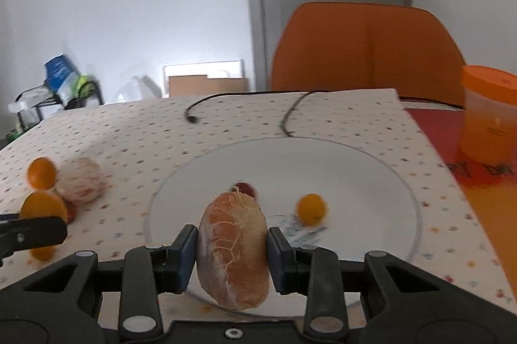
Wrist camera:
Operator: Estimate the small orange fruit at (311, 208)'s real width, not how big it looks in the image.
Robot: About 2.6cm, judging by the image.
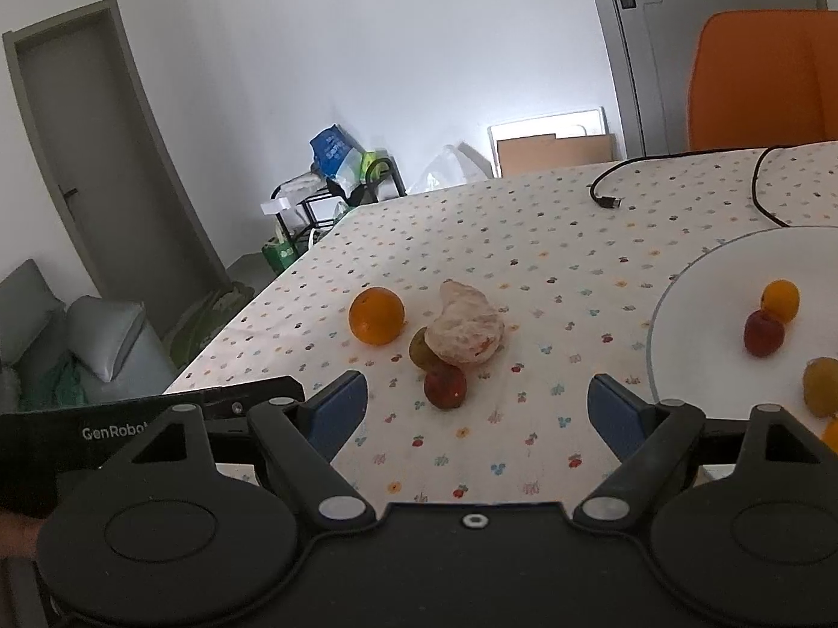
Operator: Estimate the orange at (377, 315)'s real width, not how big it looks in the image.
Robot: About 4.1cm, judging by the image.
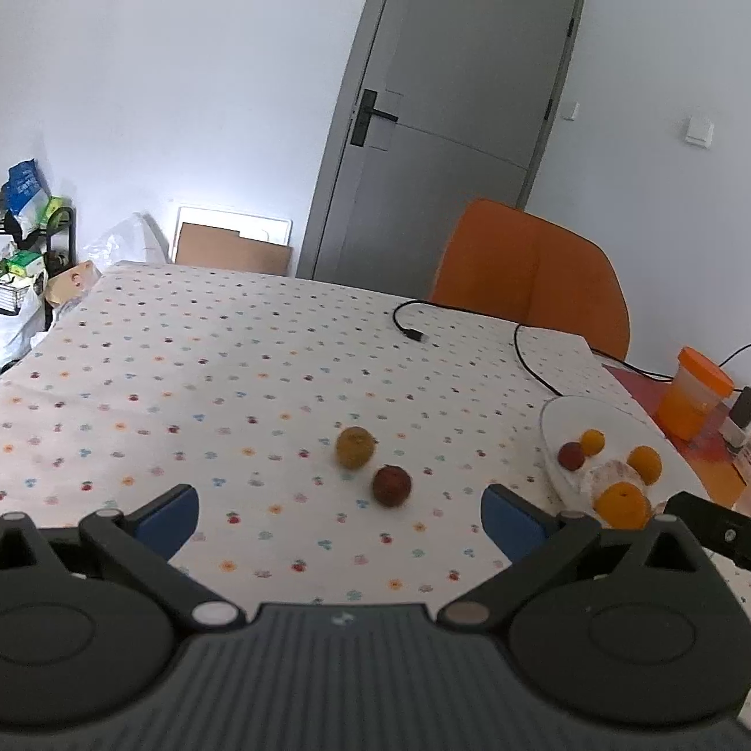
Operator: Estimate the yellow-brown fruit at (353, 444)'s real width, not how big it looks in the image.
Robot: About 2.5cm, judging by the image.
